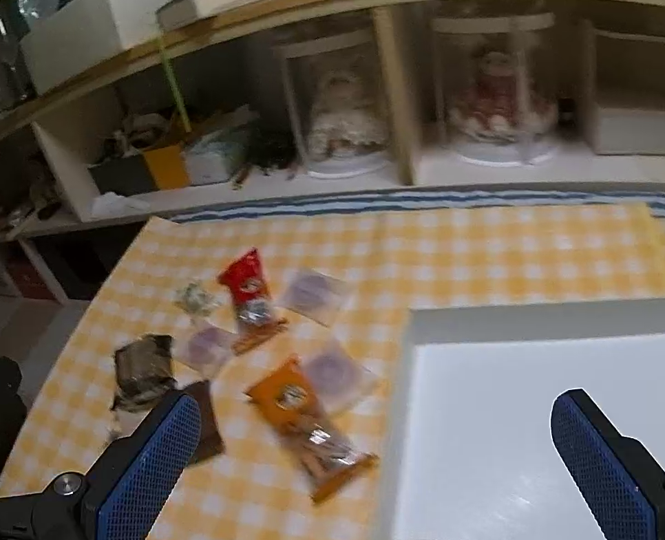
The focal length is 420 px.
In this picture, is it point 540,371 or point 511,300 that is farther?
point 511,300

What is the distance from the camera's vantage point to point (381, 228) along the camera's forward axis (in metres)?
0.50

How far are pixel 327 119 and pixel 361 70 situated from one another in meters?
0.09

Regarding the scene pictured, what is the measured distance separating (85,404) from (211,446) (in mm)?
178

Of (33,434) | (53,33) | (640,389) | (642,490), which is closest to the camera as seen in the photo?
(642,490)

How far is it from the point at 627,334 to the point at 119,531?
401 millimetres

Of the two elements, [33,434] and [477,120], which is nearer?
[33,434]

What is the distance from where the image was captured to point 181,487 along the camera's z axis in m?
0.33

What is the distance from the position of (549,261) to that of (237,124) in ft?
1.91

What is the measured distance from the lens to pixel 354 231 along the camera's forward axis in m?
0.51

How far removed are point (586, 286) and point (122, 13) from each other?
2.266 feet

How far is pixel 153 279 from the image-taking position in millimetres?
534

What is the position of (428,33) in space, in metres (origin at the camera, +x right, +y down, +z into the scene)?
(0.132, -0.342, 0.534)

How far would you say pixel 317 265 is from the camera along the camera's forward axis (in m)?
0.48

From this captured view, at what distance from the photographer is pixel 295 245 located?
518mm

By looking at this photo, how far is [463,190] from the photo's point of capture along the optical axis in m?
0.52

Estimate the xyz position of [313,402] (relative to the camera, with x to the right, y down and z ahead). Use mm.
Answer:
(-17, 110, 342)

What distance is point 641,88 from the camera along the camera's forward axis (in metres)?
0.48

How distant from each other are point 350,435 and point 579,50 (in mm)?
601

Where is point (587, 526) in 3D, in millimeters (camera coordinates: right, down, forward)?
(177, 186, 222)

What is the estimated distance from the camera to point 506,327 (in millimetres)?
346

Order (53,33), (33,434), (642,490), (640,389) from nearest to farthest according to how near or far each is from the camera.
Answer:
(642,490) < (640,389) < (33,434) < (53,33)

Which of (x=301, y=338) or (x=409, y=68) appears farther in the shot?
(x=409, y=68)
